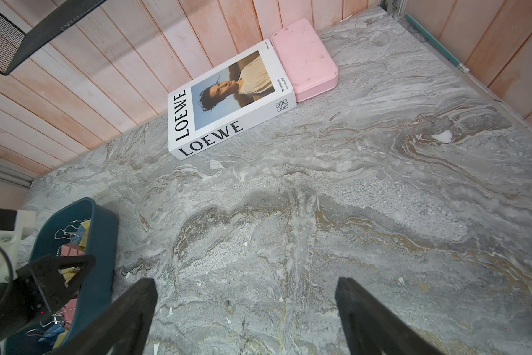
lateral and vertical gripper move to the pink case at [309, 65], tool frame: right by 0.12 metres; up by 0.09 metres
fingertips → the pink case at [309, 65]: 0.40 metres
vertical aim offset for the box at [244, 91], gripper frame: up by 0.05 metres
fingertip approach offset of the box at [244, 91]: 0.37 metres
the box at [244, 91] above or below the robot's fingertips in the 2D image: above
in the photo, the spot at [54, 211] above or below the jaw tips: above
